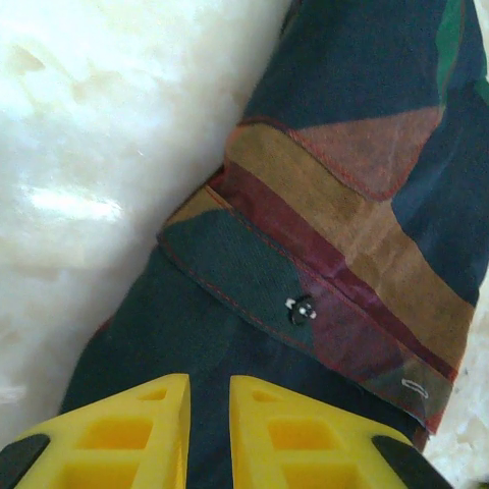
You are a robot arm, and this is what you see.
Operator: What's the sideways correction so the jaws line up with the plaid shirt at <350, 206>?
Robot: 5.5 centimetres to the right
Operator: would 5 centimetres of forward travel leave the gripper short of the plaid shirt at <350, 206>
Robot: Yes
